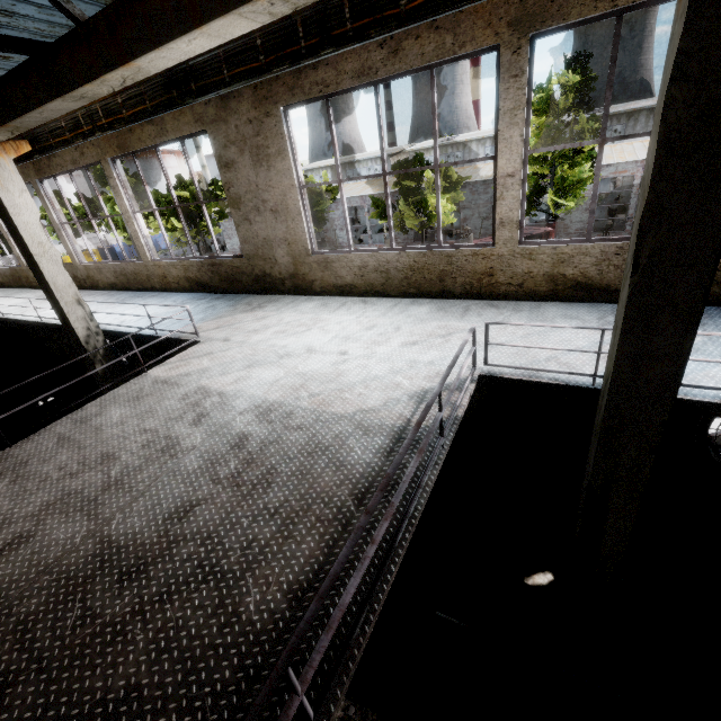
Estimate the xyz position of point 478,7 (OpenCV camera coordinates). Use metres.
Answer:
(1.52, -4.56, 4.66)

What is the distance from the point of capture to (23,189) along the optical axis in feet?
22.3

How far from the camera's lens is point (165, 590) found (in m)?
2.52

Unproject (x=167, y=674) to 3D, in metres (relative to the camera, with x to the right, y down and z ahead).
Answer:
(-1.11, 1.80, 2.07)

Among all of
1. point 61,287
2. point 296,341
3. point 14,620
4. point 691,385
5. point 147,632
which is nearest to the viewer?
point 147,632

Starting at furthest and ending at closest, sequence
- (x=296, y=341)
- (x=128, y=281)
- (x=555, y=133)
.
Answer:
1. (x=555, y=133)
2. (x=128, y=281)
3. (x=296, y=341)

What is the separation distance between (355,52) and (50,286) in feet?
23.7

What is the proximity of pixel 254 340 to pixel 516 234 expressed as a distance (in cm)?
469

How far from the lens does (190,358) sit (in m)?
6.07

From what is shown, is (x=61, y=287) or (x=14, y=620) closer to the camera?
(x=14, y=620)

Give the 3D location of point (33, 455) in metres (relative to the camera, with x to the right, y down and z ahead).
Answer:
(-3.83, 1.12, 4.22)

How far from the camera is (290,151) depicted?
269 inches

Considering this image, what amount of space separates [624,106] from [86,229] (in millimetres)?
74436

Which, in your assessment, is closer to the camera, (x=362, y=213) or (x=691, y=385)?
(x=691, y=385)

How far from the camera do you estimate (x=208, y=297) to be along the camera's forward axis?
945cm

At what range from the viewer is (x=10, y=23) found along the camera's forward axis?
628 centimetres

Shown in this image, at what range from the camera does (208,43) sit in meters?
3.74

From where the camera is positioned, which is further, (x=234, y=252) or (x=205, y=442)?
(x=234, y=252)

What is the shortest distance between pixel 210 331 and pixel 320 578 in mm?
5777

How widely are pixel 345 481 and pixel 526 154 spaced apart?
5191mm

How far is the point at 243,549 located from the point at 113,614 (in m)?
0.88

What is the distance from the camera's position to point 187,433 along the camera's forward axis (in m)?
4.16

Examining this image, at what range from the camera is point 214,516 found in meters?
3.03
